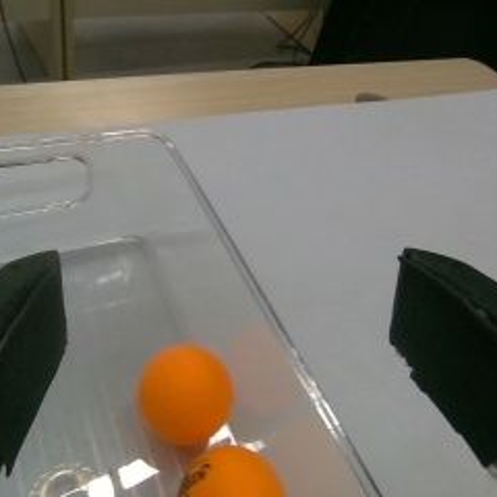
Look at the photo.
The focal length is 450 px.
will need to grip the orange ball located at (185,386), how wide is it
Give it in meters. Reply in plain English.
My estimate is 0.038 meters.
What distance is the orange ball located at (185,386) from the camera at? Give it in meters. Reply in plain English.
About 0.172 meters from the camera.
